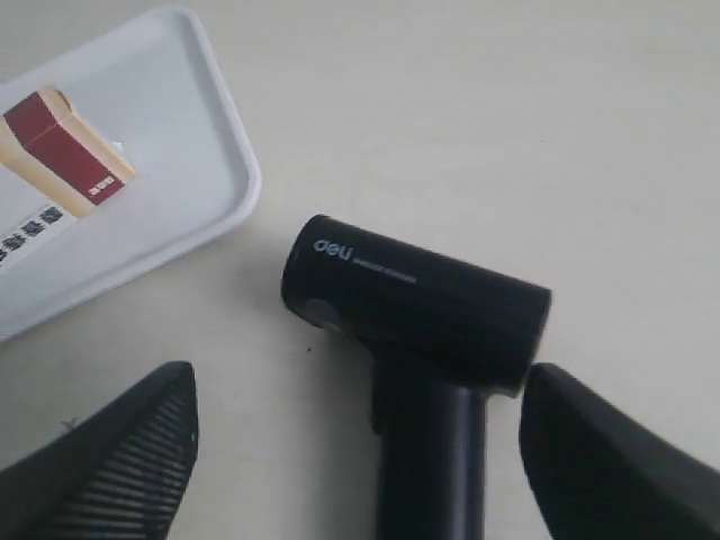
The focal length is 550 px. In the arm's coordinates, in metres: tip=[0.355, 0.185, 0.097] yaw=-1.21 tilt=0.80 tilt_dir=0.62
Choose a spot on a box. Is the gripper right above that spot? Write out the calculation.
Box: at (61, 169)
Spot straight below the gripper: (416, 438)
Offset right in the image: about -0.180 m
Offset up in the image: about 0.132 m
Image right, in the arm's axes = (cos(yaw), sin(yaw)) = (cos(-1.21), sin(-1.21)) = (0.353, -0.936)
Image up, in the arm's axes = (-sin(yaw), cos(yaw)) = (0.936, 0.353)
Move = offset right * image right + offset up * image up = -0.180 * (0.353, -0.936) + 0.132 * (0.936, 0.353) = (0.060, 0.215) m
Target = tip + move = (0.355, 0.185) + (0.060, 0.215) = (0.415, 0.400) m
Distance to move = sqrt(0.060^2 + 0.215^2) = 0.223 m
Lined up (within 0.02 m)? 0.223 >= 0.02, so no
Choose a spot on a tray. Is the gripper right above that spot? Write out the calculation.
Tray: at (171, 113)
Spot straight below the gripper: (416, 438)
Offset right in the image: about -0.151 m
Offset up in the image: about 0.193 m
Image right, in the arm's axes = (cos(yaw), sin(yaw)) = (cos(-1.21), sin(-1.21)) = (0.353, -0.936)
Image up, in the arm's axes = (-sin(yaw), cos(yaw)) = (0.936, 0.353)
Move = offset right * image right + offset up * image up = -0.151 * (0.353, -0.936) + 0.193 * (0.936, 0.353) = (0.127, 0.209) m
Target = tip + move = (0.355, 0.185) + (0.127, 0.209) = (0.482, 0.394) m
Distance to move = sqrt(0.127^2 + 0.209^2) = 0.245 m
Lined up (within 0.02 m)? 0.245 >= 0.02, so no
